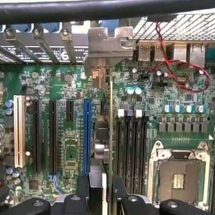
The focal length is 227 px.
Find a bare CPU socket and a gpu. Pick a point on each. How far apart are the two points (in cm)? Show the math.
Bare CPU socket: pixel (178, 174), depth ≈ 28.0 cm
Gpu: pixel (97, 190), depth ≈ 12.9 cm
Difference across the image ≈ 11.4 cm
Depth difference = 28.0 - 12.9 = 15.1 cm
Total distance = sqrt(difference across the image^2 + depth difference^2) = sqrt(11.4^2 + 15.1^2) = 18.9 cm
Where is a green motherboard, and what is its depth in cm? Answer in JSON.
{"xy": [65, 97], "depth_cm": 27.5}
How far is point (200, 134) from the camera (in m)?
0.28
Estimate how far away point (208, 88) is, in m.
0.27
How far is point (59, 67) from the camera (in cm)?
27.2
